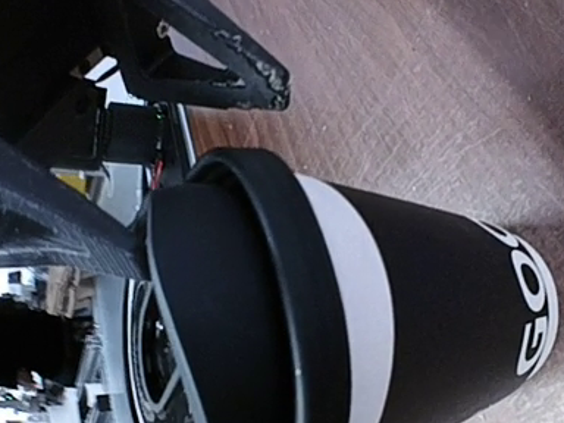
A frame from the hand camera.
> Farther one, pixel (281, 3) or pixel (199, 143)?
Pixel (199, 143)
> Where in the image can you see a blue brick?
This image doesn't seem to have a blue brick in it.
> Is there a glossy black plastic sip lid in view? True or false?
True
